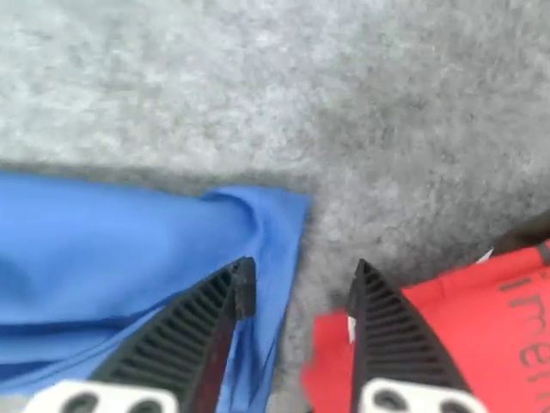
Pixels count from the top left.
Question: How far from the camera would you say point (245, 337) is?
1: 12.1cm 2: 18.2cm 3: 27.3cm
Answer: 2

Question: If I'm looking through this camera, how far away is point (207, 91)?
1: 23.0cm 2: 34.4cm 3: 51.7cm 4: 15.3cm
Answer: 4

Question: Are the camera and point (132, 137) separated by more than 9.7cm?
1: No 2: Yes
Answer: 2

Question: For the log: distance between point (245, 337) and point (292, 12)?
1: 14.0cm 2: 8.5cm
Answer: 1

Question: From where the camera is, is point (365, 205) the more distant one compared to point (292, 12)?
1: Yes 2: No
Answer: 1

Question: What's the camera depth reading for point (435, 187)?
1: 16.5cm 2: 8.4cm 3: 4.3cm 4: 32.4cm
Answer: 1

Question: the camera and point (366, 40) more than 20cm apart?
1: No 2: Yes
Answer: 1

